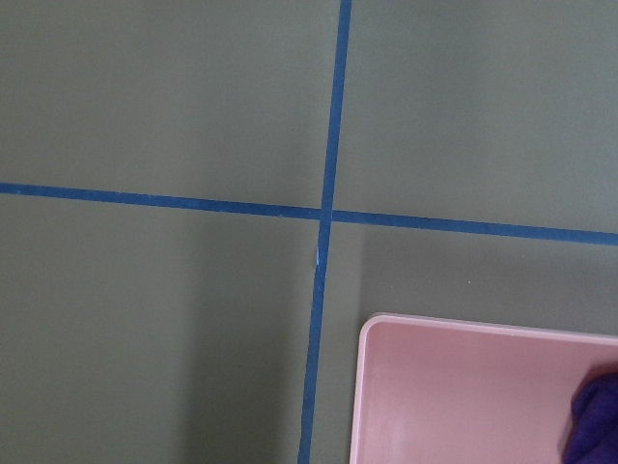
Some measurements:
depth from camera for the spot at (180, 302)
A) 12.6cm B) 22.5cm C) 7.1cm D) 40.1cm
D)
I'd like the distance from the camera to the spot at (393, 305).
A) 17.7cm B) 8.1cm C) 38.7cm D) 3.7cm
C)
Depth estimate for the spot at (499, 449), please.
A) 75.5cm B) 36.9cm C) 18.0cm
B)
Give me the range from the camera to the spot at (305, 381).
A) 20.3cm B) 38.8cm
B)
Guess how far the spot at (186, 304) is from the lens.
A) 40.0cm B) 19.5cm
A)
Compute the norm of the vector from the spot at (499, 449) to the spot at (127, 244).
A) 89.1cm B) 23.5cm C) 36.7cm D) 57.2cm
C)
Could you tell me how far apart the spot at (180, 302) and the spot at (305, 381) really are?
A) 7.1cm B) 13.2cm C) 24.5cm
B)
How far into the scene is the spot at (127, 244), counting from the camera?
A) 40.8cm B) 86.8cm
A)
